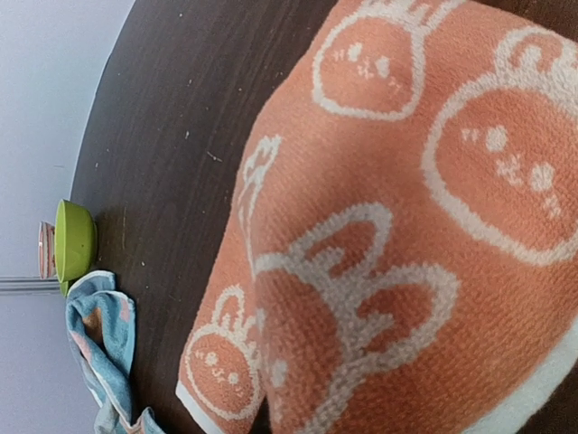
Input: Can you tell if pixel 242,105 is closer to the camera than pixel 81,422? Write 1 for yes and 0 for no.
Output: 1
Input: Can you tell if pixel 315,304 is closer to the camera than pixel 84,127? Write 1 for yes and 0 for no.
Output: 1
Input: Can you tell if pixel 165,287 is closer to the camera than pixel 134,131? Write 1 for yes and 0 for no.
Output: 1
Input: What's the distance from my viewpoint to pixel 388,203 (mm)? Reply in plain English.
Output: Close to 69 mm.
